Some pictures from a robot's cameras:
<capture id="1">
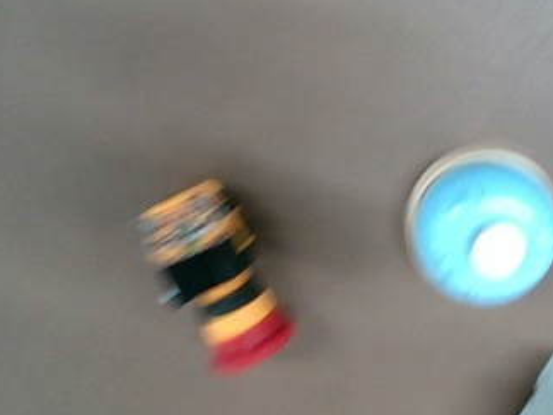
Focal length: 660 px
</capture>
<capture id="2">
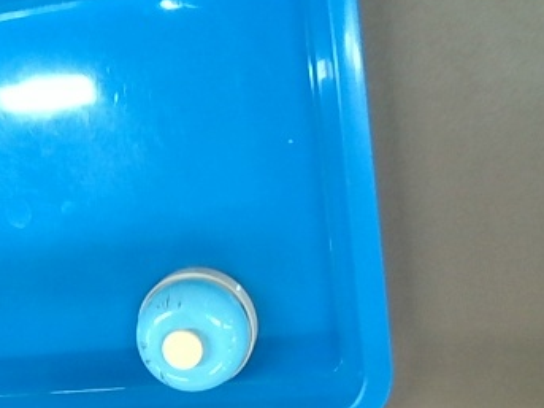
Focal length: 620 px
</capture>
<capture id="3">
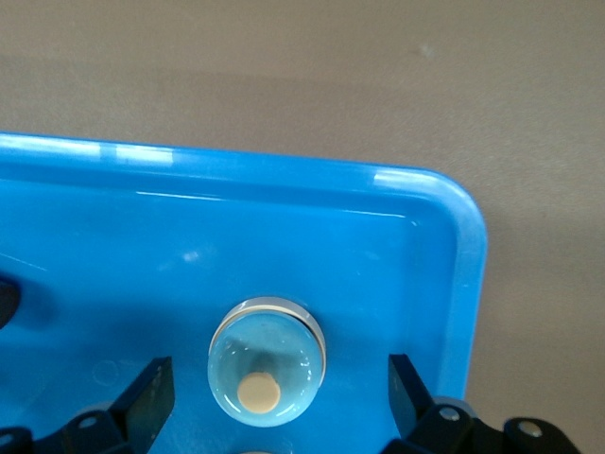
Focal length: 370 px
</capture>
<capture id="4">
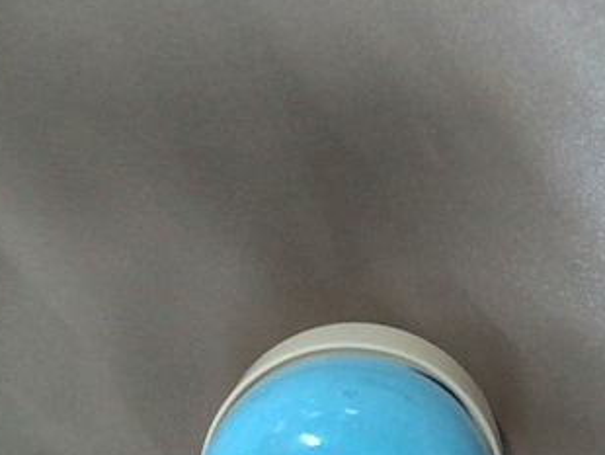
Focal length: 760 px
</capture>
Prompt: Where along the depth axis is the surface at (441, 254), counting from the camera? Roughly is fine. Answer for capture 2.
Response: ~32 centimeters

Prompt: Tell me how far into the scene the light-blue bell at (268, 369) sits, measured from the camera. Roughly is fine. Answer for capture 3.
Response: ~17 centimeters

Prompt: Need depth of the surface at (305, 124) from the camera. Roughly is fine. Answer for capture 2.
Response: ~32 centimeters

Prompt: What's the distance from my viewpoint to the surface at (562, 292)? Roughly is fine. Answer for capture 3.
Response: ~20 centimeters

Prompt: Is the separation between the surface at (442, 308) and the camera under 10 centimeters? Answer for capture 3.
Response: No

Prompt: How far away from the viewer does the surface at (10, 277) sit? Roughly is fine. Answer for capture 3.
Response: ~21 centimeters

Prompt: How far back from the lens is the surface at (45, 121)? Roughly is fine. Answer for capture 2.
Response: ~33 centimeters

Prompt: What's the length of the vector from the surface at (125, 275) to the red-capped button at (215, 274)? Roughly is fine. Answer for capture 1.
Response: ~6 centimeters

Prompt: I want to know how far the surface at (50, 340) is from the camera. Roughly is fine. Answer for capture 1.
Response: ~33 centimeters

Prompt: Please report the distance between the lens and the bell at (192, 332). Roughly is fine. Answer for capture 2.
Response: ~30 centimeters

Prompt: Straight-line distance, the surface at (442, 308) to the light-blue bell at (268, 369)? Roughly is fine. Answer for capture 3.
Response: ~9 centimeters

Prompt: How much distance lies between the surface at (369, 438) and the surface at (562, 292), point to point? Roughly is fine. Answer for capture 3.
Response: ~14 centimeters

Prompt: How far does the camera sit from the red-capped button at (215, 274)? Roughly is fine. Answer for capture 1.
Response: ~28 centimeters

